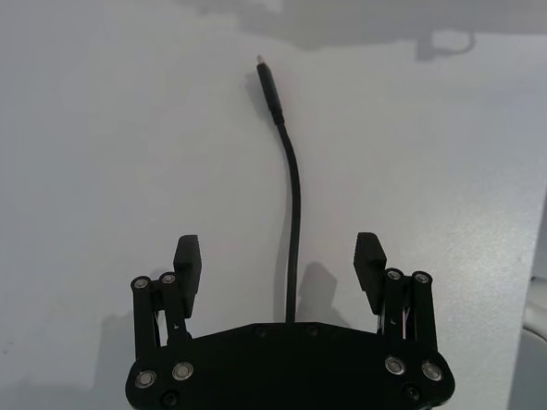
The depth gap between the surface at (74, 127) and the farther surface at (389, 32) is 47 mm.
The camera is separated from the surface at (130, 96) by 229 mm.
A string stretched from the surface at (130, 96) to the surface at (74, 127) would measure 39 mm.
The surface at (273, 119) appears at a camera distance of 226 mm.
